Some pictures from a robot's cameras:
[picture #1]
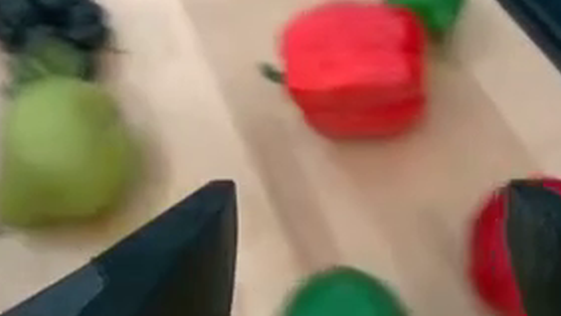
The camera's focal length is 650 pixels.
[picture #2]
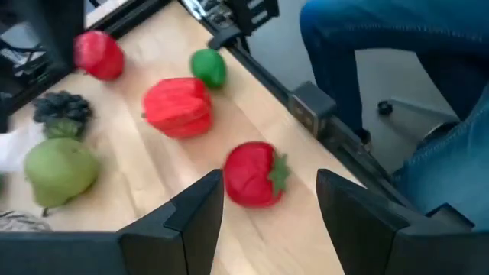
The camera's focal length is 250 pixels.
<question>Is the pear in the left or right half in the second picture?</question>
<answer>Left</answer>
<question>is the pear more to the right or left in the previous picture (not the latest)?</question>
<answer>Left</answer>
